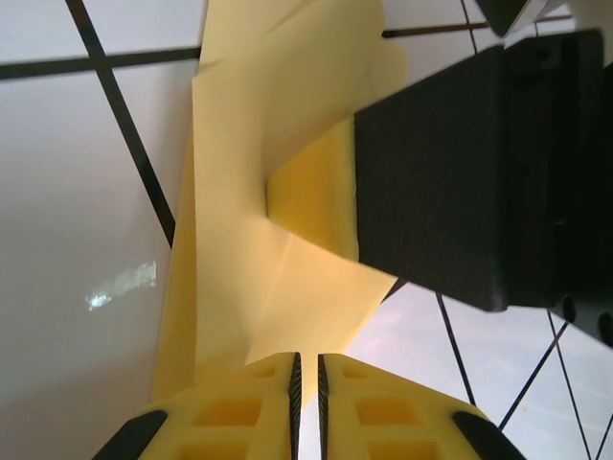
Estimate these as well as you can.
Prompt: From the camera's point of view, is point (17, 389) or point (431, 330) farther away?
Response: Point (431, 330) sits farther back.

Prompt: Depth to point (17, 315), please.
Response: 8.2 cm from the camera.

Prompt: Report the depth value at point (408, 286).
Response: The depth is 16.0 cm.

Prompt: What's the z-distance of point (77, 281) from the camera?
Response: It's roughly 8.9 cm from the lens.

Prompt: Find the depth of point (551, 287).
Response: It's roughly 8.5 cm from the lens.

Prompt: From this vantage point, how far off is point (539, 211)?
Response: Close to 8.5 cm.

